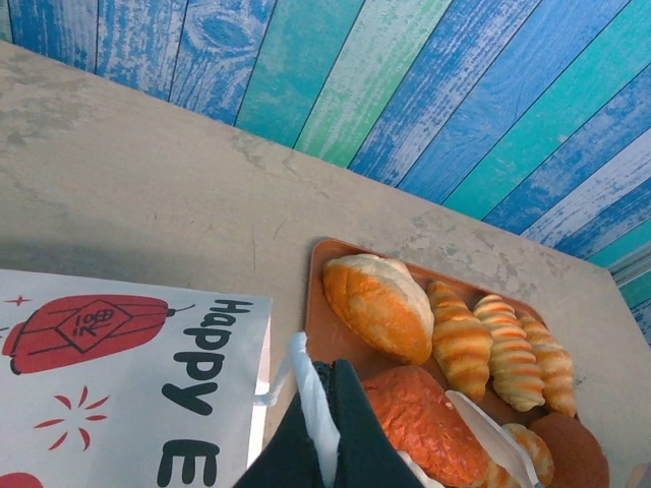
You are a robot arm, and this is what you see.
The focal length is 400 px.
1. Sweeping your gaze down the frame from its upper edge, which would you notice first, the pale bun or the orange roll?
the pale bun
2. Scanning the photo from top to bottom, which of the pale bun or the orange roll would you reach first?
the pale bun
